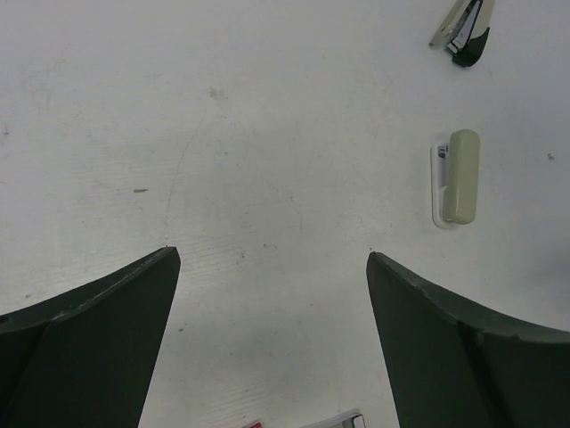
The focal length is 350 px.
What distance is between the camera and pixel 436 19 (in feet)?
1.574

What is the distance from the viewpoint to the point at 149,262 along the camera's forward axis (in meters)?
0.122

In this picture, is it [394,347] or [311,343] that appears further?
[311,343]

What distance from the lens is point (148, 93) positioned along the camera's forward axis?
1.140 ft

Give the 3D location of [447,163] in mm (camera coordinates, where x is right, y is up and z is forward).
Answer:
(184, 61, 389)

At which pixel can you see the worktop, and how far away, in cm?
(268,134), 37.1 cm

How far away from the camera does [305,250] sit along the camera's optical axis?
35.1 centimetres

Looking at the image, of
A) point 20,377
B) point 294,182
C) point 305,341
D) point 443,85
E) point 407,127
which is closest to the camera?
point 20,377

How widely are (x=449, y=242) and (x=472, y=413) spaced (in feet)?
1.188

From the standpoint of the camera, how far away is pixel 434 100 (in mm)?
443

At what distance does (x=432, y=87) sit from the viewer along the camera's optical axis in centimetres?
44.7

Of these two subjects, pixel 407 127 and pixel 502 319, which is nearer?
pixel 502 319

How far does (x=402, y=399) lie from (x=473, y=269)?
0.344m

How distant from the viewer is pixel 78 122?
1.060 feet

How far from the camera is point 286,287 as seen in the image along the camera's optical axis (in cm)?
33.8

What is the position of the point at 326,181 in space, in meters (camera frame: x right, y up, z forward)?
(0.046, 0.039, 0.376)

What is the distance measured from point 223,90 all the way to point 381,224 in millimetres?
221

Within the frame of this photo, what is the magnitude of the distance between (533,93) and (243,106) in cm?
42.2
